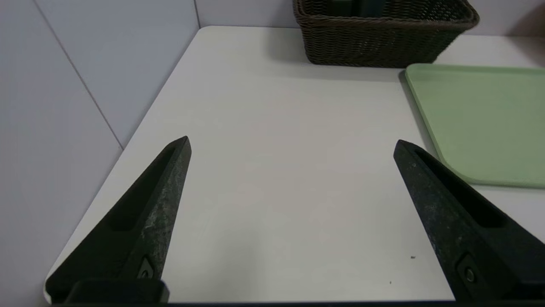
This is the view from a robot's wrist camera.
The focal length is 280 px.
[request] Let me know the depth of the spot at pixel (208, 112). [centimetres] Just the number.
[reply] 42.9
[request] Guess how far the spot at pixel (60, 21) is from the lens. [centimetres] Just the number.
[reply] 26.8
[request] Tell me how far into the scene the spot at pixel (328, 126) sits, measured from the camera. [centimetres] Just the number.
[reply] 40.1
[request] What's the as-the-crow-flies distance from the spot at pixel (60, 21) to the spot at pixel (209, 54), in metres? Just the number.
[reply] 0.307
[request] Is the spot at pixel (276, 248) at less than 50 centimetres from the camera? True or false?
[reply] True
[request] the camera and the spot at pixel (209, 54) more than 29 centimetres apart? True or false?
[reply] True
